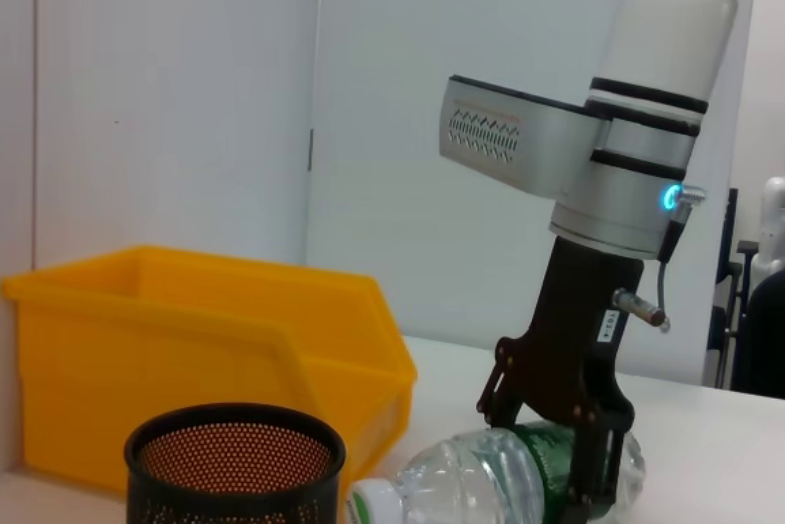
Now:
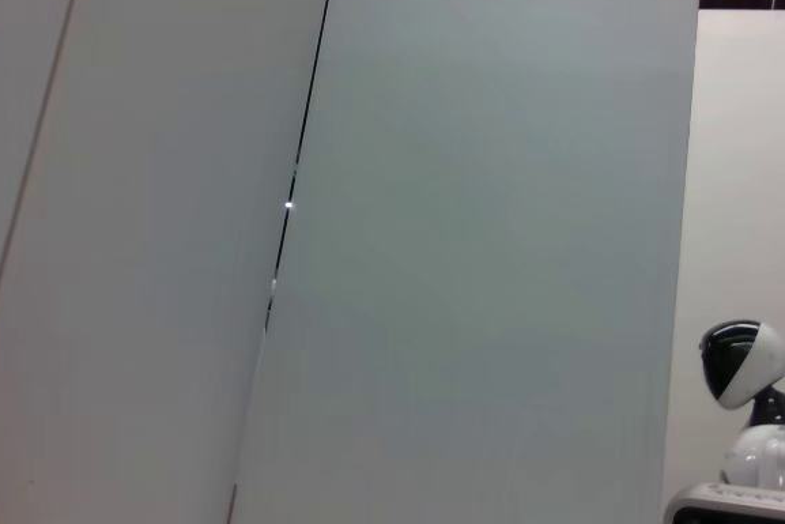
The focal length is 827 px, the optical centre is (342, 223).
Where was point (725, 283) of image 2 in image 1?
out of view
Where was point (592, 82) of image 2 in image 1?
out of view
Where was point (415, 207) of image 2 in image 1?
out of view
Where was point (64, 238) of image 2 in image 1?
out of view
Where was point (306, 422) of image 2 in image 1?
[374, 61]
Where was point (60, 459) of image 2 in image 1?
[141, 101]
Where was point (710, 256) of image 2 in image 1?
out of view
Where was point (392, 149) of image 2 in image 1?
out of view
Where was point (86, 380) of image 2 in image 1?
[149, 23]
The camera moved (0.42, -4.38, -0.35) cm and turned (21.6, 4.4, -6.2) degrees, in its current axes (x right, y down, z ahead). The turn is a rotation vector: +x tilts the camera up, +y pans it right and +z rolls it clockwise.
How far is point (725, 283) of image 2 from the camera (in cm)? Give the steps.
Same point in image 1: out of view, so can't triangulate
Depth by eye ≈ 246.9 cm
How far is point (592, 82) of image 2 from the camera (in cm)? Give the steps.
Same point in image 1: out of view, so can't triangulate
Depth by eye ≈ 83.0 cm
